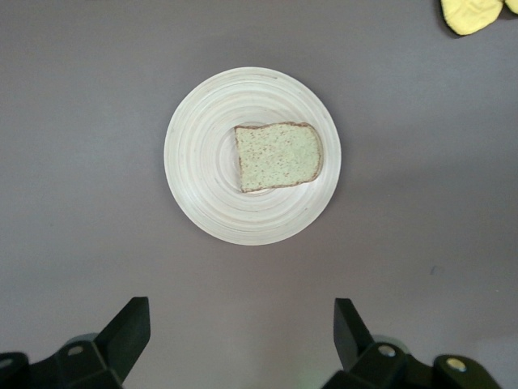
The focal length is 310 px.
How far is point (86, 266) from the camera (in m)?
0.626
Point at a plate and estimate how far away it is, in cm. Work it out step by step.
Location: (248, 96)
Edges: (189, 93), (314, 219)
Size in pixels = sqrt((314 - 189)**2 + (219 - 93)**2) = 177 px
Real size ~ 30.4 cm
Depth = focal length * real size / size in pixels = 310 * 30.4 / 177 = 53.2 cm
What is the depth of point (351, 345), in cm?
12.1
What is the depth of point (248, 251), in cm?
61.7
